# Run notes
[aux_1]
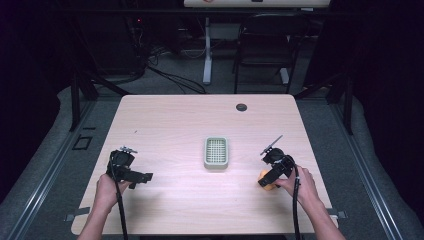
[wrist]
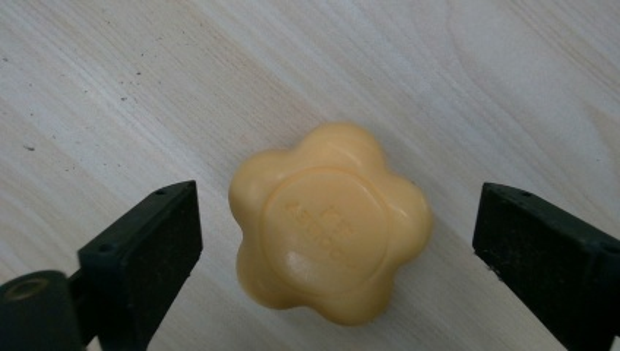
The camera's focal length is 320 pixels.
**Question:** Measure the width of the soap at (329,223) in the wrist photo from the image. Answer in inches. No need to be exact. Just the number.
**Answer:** 2

